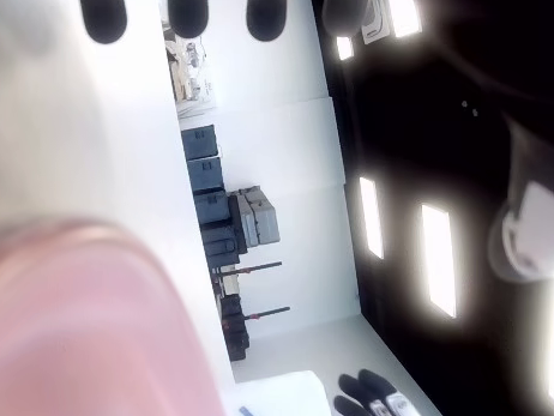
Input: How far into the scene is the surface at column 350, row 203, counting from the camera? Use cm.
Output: 350.8 centimetres
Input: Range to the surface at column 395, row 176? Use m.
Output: 2.896 metres
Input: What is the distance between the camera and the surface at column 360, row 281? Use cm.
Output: 360.8 centimetres
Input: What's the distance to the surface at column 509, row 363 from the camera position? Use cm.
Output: 208.9 centimetres
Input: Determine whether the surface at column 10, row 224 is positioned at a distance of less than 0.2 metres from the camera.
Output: yes
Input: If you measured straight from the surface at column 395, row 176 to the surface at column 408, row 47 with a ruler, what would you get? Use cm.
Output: 76.7 centimetres
